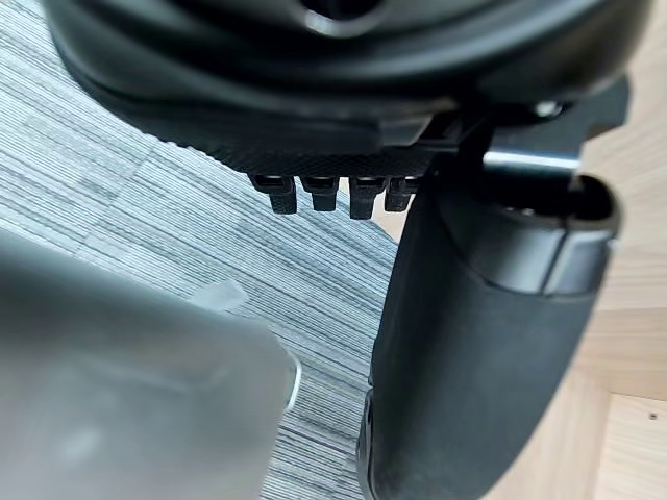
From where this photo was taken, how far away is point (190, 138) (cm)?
5.3 centimeters
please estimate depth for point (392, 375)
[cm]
6.1 centimeters
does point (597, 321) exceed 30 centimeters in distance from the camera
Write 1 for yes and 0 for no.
1
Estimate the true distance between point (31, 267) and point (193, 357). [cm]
4.5 centimeters
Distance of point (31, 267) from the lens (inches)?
2.7 inches
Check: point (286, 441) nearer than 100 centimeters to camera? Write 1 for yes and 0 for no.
1
